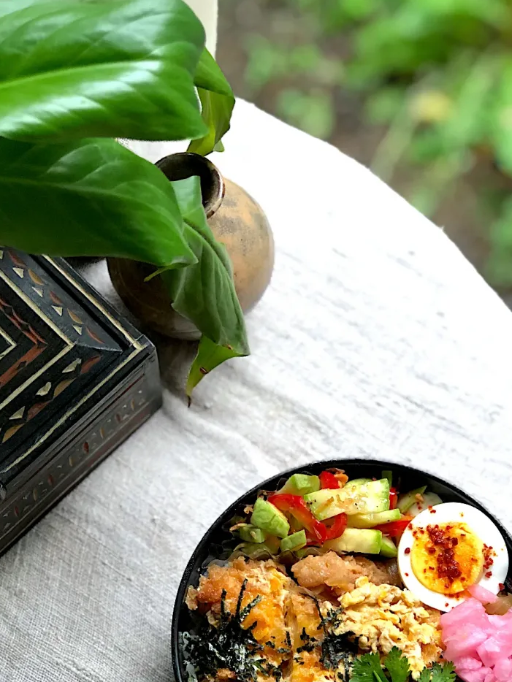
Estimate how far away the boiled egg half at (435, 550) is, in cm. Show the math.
Endpoints: (397, 558), (508, 558)
Physical span ≈ 4.8 cm
Span in pixels = 508 - 397 = 111 px
Focal length ≈ 1010 px
Depth = focal length * physical span / span in pixels = 1010 * 4.8 / 111 = 43.7 cm
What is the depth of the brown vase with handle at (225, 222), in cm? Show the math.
Endpoints: (231, 180), (154, 331)
Physical span ≈ 7.5 cm
Span in pixels = sqrt((231 - 154)^2 + (331 - 180)^2) = 169 px
Depth = focal length * physical span / span in pixels = 1010 * 7.5 / 169 = 44.8 cm
